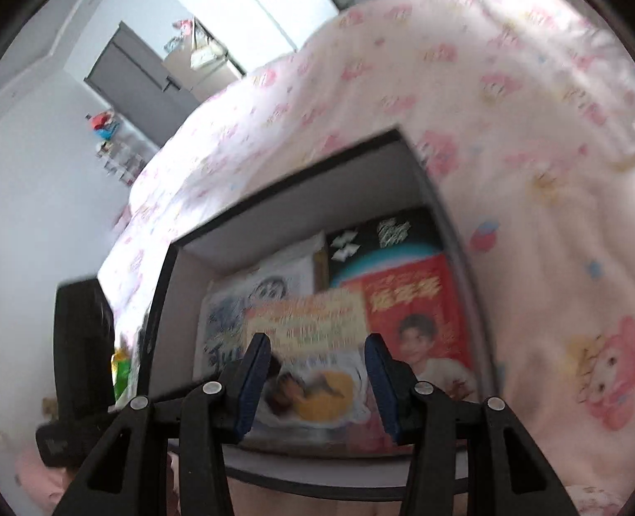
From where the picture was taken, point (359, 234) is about 23.0 centimetres away.
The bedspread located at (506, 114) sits 23.6 centimetres from the camera.
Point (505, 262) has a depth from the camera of 16.8 centimetres.
